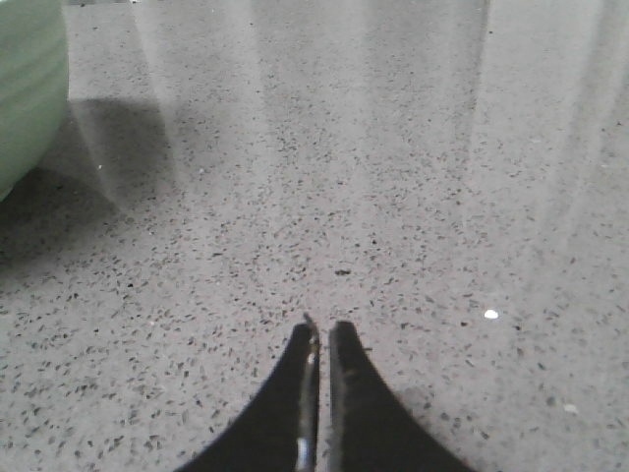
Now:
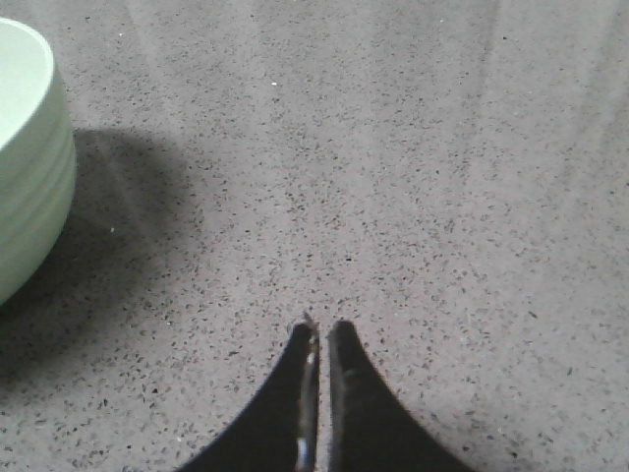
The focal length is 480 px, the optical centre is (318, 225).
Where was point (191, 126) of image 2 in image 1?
[186, 94]
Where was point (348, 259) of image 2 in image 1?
[339, 183]
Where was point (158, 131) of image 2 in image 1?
[154, 98]
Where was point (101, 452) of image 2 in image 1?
[66, 336]
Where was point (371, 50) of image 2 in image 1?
[363, 42]
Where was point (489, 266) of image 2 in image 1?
[484, 185]
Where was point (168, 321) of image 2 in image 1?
[150, 231]
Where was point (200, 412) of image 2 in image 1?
[177, 301]
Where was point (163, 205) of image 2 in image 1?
[154, 148]
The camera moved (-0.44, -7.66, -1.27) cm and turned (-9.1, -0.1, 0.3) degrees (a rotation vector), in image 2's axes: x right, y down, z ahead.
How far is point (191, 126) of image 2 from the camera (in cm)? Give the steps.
Match in image 1: (186, 94)
Lens distortion: small
With the camera's turn undone = (186, 94) rotated by (9.1, 0.1, -0.3) degrees = (178, 8)
Disparity in y = 8 - 126 = -118 px
Pixels from centre = 8 - 225 = -217 px
Depth = (focal length · move down - pixels from centre · move ahead) / disparity = (480 · (-7.66) - (-217) · (-1.27)) / (-118) = (-3676.8 - 275.59) / (-118) = -3952.39 / (-118) = 33.5 cm
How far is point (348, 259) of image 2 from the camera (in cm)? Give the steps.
Match in image 1: (339, 183)
Lens distortion: small
With the camera's turn undone = (339, 183) rotated by (9.1, 0.1, -0.3) degrees = (340, 104)
Disparity in y = 104 - 259 = -155 px
Pixels from centre = 104 - 225 = -121 px
Depth = (focal length · move down - pixels from centre · move ahead) / disparity = (480 · (-7.66) - (-121) · (-1.27)) / (-155) = (-3676.8 - 153.67) / (-155) = -3830.47 / (-155) = 24.7 cm
